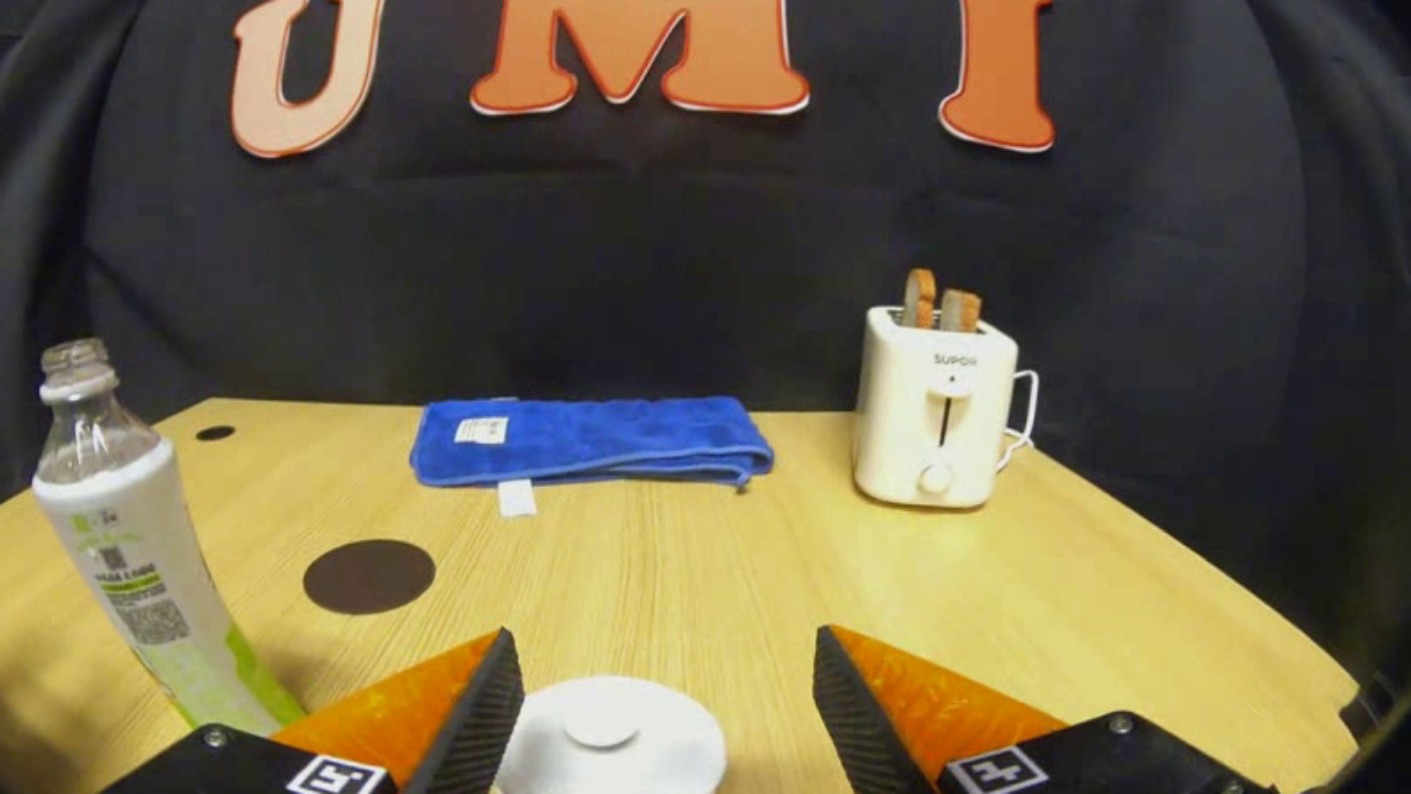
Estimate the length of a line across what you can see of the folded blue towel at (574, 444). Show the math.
Physical size ≈ 34.3 cm
Endpoints: (413, 446), (767, 443)
Size in pixels = sqrt((767 - 413)^2 + (446 - 443)^2) = 354 px
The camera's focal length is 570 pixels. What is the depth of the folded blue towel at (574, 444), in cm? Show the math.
Depth = focal length * physical size / size in pixels = 570 * 34.3 / 354 = 55.2 cm
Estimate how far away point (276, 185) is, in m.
0.56
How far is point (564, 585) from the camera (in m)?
0.34
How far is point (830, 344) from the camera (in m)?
0.66
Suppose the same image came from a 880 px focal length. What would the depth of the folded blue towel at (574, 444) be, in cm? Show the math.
Depth = focal length * physical size / size in pixels = 880 * 34.3 / 354 = 85.3 cm
